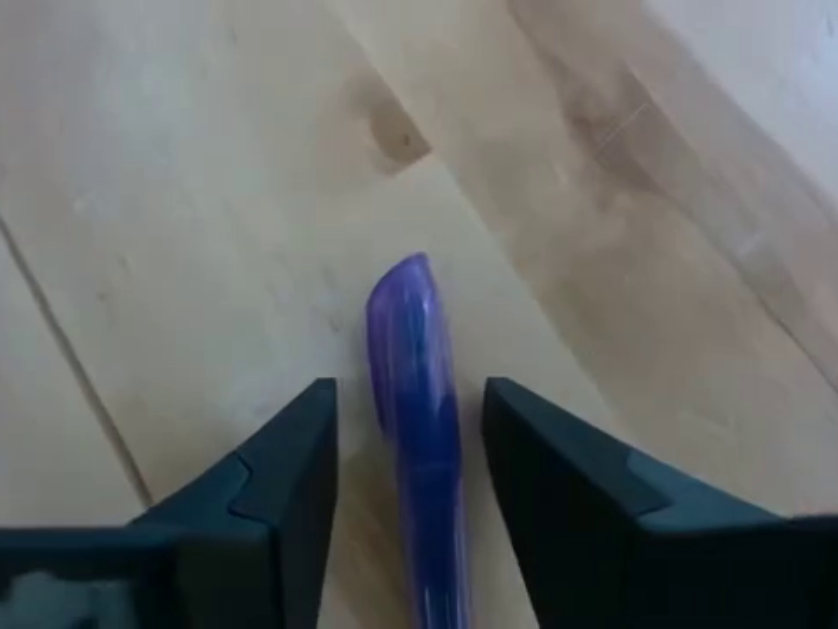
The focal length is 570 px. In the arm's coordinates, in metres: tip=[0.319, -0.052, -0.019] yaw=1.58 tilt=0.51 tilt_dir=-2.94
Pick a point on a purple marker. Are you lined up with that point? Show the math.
Purple marker: pixel (418, 420)
Where the gripper would land: (423, 406)
Gap right in the image: about 0.000 m
Gap up in the image: about -0.002 m
Image right, in the arm's axes = (cos(yaw), sin(yaw)) = (cos(1.58), sin(1.58)) = (-0.009, 1.000)
Image up, in the arm's axes = (-sin(yaw), cos(yaw)) = (-1.000, -0.009)
Move = gap right * image right + gap up * image up = 0.000 * (-0.009, 1.000) + (-0.002) * (-1.000, -0.009) = (0.002, 0.000) m
Goal = tip + move = (0.319, -0.052) + (0.002, 0.000) = (0.321, -0.052) m
Length of the move = sqrt(0.002^2 + 0.000^2) = 0.002 m
Lined up (within 0.02 m)? 0.002 < 0.02, so yes
